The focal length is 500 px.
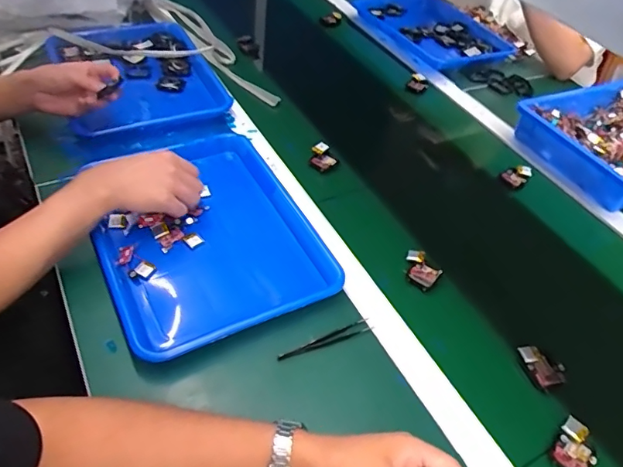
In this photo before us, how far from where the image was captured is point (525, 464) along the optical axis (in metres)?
0.48

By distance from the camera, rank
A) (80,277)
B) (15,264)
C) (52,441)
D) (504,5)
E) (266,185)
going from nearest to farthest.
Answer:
(52,441)
(15,264)
(80,277)
(266,185)
(504,5)

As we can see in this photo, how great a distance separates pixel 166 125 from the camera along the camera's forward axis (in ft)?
2.51

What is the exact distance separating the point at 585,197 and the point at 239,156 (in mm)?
526

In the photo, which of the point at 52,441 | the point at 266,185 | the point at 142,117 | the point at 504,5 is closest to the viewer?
the point at 52,441

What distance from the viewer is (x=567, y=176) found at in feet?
2.56

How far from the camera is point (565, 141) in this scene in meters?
0.80

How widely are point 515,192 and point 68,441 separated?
676 mm

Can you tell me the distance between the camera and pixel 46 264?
541mm

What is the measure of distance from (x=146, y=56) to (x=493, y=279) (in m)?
1.00

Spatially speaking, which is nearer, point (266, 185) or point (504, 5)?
point (266, 185)

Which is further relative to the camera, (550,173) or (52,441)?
(550,173)

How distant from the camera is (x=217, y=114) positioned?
2.590 feet

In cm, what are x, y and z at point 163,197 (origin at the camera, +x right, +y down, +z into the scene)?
(-17.1, -4.2, 57.5)

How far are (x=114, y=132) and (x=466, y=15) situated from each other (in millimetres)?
834

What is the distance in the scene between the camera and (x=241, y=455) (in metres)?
0.40

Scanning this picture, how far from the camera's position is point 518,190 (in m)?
0.77

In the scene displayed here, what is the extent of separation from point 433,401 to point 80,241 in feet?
1.41

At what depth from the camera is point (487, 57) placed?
990 mm

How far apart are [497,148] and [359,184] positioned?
0.66 metres

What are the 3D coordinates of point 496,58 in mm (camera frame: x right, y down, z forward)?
(376, -357, 1012)

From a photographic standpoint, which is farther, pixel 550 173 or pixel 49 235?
pixel 550 173

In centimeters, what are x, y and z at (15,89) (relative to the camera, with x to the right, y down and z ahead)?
(-41.8, -20.4, 70.1)
